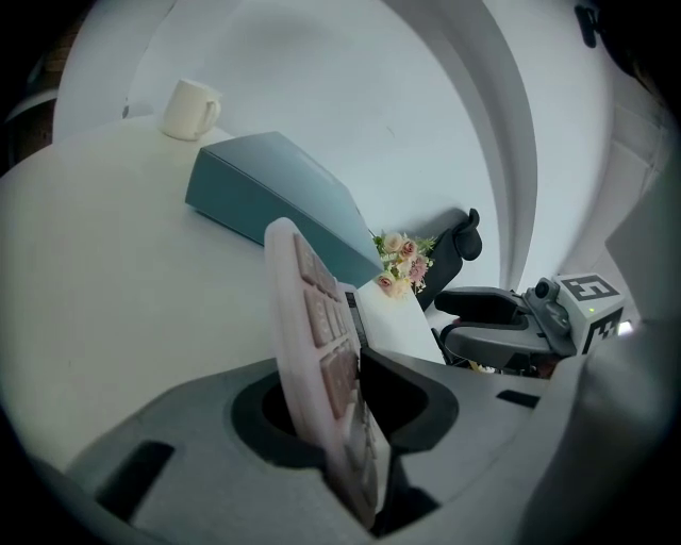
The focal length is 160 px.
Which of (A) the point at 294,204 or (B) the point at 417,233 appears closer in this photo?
(A) the point at 294,204

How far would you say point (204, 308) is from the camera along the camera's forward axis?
0.093m

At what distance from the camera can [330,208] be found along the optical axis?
0.205 meters

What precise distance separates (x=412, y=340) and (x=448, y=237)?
0.478 meters

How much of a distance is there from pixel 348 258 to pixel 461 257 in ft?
2.731

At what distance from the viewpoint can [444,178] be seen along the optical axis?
19.93 inches

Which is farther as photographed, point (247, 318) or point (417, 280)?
point (417, 280)

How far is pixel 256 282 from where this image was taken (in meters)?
0.138

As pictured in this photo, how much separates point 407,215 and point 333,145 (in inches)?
15.56

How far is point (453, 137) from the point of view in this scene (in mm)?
391

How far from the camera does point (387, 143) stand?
40.9cm

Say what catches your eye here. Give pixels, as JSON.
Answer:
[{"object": "calculator", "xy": [318, 350]}]

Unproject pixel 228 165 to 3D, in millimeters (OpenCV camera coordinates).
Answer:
(-88, -83, 98)

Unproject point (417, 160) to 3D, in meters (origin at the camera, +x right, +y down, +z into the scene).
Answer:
(0.266, -0.379, 0.454)

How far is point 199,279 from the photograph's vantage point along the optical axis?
10.0 cm

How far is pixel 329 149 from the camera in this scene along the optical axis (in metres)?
0.407

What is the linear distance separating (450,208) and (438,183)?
15.0cm
